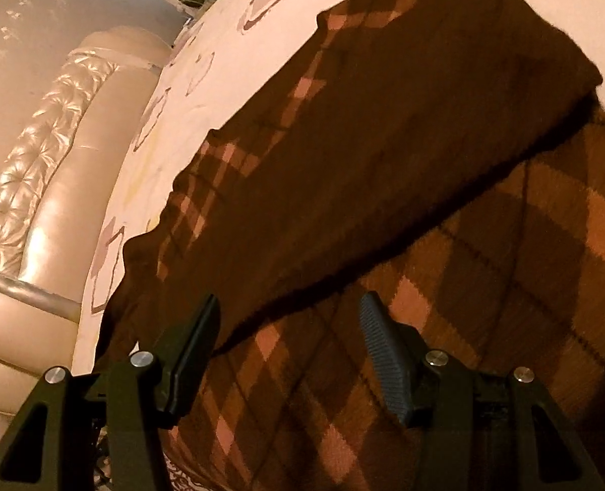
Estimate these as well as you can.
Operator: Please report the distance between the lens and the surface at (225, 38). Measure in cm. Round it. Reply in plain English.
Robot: The surface at (225, 38) has a depth from the camera of 57 cm.
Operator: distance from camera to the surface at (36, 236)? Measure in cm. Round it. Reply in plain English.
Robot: From where the picture was taken, the surface at (36, 236) is about 78 cm away.
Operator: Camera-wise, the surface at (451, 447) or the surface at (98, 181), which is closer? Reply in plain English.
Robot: Of the surface at (451, 447) and the surface at (98, 181), nearest the camera position is the surface at (451, 447).
